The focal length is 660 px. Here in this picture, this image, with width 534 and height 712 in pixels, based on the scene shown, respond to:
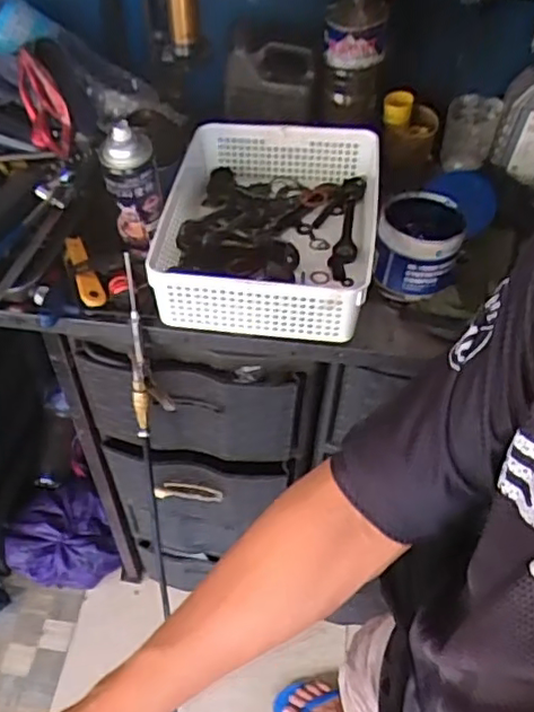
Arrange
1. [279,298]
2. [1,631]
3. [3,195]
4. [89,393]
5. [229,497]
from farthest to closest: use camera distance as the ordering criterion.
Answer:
[1,631] → [229,497] → [89,393] → [3,195] → [279,298]

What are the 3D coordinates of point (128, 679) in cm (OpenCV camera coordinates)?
(-9.3, 21.6, 41.1)

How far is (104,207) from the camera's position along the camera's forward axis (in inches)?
35.88

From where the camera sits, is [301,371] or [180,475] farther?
[180,475]

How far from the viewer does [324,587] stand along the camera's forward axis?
435mm

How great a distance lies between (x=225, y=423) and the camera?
90.5cm

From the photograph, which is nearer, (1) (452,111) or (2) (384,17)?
(2) (384,17)

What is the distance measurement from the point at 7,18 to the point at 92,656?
3.738 ft

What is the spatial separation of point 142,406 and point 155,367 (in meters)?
0.05

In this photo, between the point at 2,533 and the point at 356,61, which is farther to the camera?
the point at 2,533

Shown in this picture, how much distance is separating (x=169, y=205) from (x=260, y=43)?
0.27m

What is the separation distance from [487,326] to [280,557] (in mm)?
194

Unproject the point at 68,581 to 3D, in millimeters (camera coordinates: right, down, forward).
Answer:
(-445, 506, 1397)

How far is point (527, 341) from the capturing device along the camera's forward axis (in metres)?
0.31

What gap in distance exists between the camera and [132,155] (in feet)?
2.56

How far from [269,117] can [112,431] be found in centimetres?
50.1

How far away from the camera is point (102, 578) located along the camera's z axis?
1422 mm

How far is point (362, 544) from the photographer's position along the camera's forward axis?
0.43 m

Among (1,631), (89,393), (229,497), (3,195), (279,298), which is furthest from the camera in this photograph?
(1,631)

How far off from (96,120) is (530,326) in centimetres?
83.5

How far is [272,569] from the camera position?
0.42 m

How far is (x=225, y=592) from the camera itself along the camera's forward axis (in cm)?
42.3

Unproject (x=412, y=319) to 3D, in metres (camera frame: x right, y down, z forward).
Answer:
(0.174, -0.039, 0.822)
